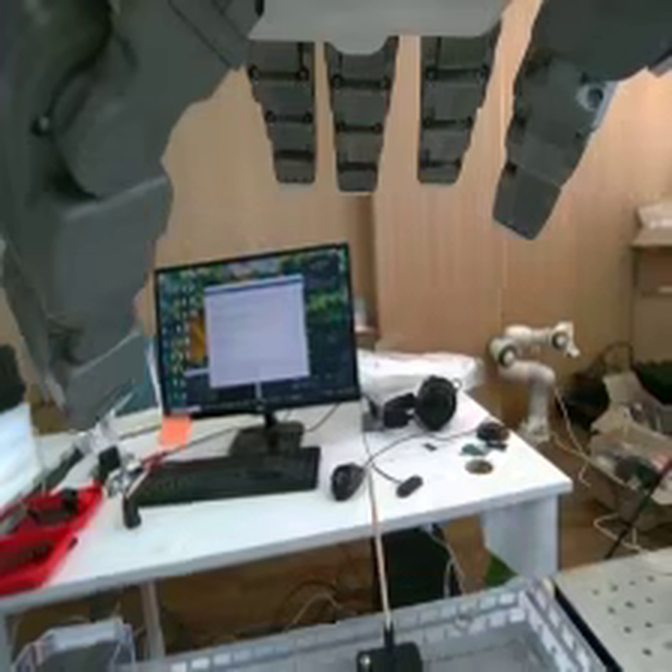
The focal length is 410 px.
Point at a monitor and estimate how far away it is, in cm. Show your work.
Location: (265, 334)
Edge pixels: (161, 357), (356, 343)
Size in the image = sqrt((356 - 161)^2 + (357 - 343)^2) = 196 px
Physical size ≈ 53.9 cm
Depth = focal length * physical size / size in the image = 410 * 53.9 / 196 = 112.8 cm
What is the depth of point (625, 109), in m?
2.879
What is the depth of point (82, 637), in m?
0.445
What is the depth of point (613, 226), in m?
2.962
